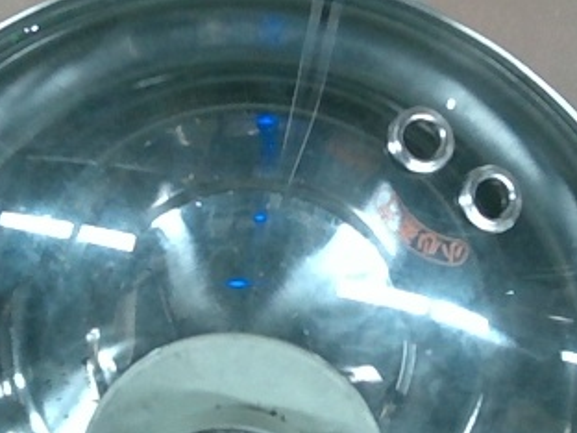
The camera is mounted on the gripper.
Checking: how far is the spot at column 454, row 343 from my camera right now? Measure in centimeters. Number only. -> 20.8
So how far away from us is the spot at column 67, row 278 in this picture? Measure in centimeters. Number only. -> 20.7
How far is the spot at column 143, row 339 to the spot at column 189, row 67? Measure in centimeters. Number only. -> 7.9
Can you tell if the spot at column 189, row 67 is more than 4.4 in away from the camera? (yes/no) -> Yes
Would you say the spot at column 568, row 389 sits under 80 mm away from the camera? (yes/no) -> No
